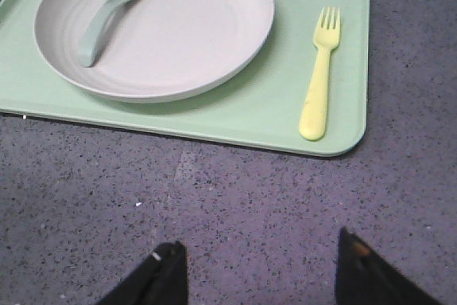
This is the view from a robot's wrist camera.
- Vertical offset of the pale green spoon w.r.t. gripper axis, end-effector frame.
- Moving 3.9 centimetres up aligns it.
- Figure out the distance from the fingertips to the plate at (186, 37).
- About 32.0 centimetres straight-line.
- To point the jaws dead-on at the fork at (327, 31), how much should they move horizontally and vertically in the gripper's frame?
- Translate 7.0 centimetres right and 5.4 centimetres up.
